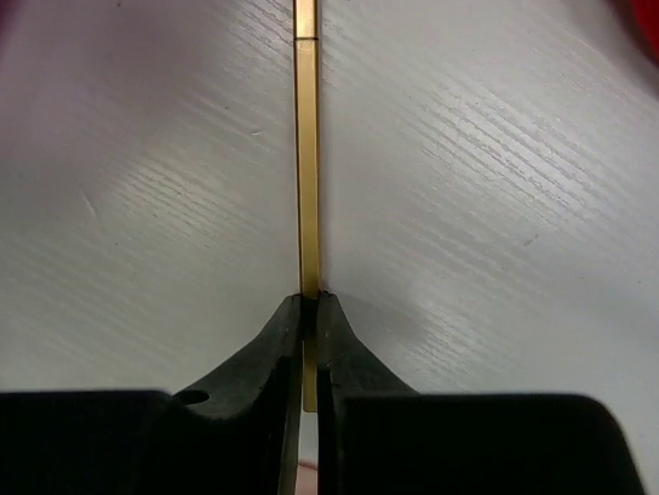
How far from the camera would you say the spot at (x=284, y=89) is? about 13.0 centimetres
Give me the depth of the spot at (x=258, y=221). about 14.1 centimetres
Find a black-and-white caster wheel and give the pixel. not visible
